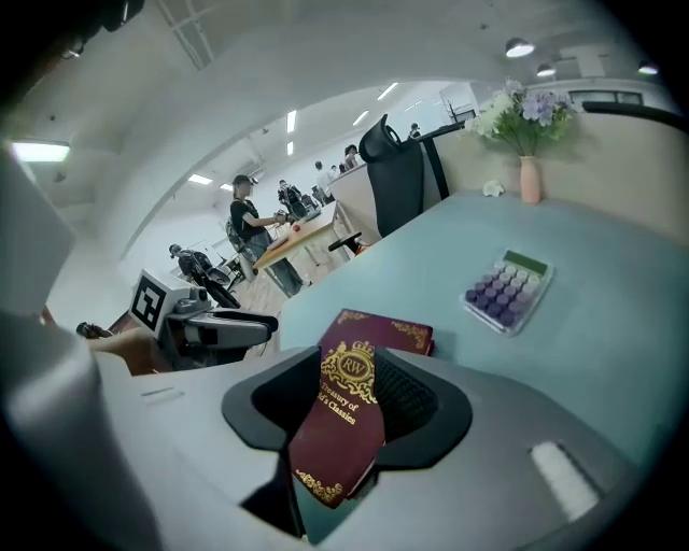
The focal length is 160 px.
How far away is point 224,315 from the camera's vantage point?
6.63 inches

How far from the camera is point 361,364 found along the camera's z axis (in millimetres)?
177

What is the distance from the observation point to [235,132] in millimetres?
1383

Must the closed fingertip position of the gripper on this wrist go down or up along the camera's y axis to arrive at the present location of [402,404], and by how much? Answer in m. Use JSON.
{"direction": "down", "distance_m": 0.019}

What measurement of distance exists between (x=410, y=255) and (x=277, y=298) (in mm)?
2420

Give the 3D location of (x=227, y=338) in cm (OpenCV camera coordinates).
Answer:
(-12.5, 7.6, 13.8)

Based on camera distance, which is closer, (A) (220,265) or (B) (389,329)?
(B) (389,329)

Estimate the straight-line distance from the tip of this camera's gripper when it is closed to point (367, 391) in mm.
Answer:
97

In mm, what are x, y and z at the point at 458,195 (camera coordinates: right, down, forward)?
(423, -271, 512)

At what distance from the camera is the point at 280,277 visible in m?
1.77

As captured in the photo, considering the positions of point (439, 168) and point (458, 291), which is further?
point (439, 168)

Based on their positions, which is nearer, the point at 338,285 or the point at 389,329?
the point at 389,329

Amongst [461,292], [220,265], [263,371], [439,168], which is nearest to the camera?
[263,371]

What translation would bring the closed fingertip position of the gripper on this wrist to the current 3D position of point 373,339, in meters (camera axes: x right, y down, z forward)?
(0.041, 0.043, 0.091)

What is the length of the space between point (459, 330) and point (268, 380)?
0.758ft

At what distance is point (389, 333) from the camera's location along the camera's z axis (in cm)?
19.3

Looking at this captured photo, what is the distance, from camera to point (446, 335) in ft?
0.63

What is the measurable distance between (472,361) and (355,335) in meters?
0.15

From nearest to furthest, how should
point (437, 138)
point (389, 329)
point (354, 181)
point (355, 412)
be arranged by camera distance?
point (355, 412) → point (389, 329) → point (437, 138) → point (354, 181)

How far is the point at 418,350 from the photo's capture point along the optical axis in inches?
6.24

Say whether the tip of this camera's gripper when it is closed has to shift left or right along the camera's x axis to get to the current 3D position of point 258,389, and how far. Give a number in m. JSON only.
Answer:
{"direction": "left", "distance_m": 0.028}

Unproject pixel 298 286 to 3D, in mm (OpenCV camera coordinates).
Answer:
(-631, 268, 2042)

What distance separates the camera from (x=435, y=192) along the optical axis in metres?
0.65

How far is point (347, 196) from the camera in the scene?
1.67 metres

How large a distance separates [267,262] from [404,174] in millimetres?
1185

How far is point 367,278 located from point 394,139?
55.8cm

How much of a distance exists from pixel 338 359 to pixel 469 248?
331 millimetres
